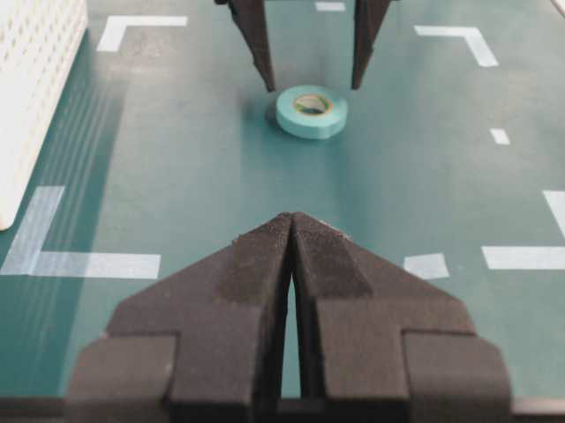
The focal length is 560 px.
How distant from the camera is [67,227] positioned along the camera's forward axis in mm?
359

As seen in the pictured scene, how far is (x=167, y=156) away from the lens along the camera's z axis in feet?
1.361

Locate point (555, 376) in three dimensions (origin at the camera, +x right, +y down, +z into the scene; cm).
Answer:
(15.3, 9.1, 30.0)

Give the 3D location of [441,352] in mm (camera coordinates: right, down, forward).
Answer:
(22, 19, 73)

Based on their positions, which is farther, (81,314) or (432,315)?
(81,314)

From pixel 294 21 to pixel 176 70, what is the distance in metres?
0.151

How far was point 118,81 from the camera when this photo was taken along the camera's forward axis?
48.2cm

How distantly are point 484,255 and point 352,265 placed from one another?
0.939 feet

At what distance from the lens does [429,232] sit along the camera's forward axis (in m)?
0.372

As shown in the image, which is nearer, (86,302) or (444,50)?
(86,302)

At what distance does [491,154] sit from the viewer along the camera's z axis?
1.429ft

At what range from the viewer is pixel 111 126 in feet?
1.431

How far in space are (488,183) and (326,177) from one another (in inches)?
4.72

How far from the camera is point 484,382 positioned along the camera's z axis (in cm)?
6.9

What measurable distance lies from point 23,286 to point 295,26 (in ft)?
1.236

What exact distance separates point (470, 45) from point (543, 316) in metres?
0.328

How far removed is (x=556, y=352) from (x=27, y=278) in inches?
12.00

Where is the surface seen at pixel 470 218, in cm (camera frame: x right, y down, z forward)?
(13.6, 0.8, 38.4)

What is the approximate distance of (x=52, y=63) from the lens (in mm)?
429

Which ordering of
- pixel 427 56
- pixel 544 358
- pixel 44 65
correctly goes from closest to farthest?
pixel 544 358, pixel 44 65, pixel 427 56

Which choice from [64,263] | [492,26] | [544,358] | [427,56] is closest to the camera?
[544,358]

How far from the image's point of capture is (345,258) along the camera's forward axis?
0.107 meters

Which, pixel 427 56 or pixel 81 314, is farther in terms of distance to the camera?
pixel 427 56
